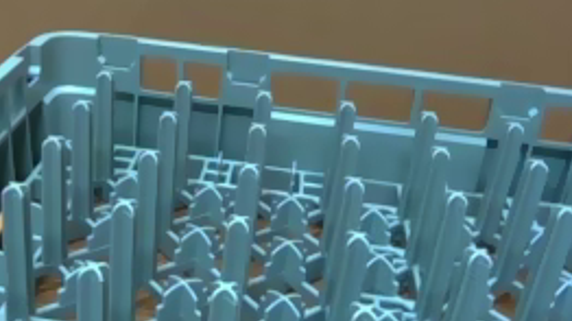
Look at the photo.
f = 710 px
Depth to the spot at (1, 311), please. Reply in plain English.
The distance from the camera to the spot at (1, 311) is 344 millimeters.
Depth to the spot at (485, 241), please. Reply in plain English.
The distance from the camera to the spot at (485, 241) is 503 millimeters.
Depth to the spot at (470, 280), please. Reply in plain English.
The distance from the camera to the spot at (470, 280) is 312 millimeters.
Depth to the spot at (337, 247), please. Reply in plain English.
The distance from the camera to the spot at (337, 247) is 433 millimeters.
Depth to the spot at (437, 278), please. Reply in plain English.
The distance from the camera to the spot at (437, 278) is 382 millimeters.
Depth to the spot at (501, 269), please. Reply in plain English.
The distance from the camera to the spot at (501, 269) is 448 millimeters.
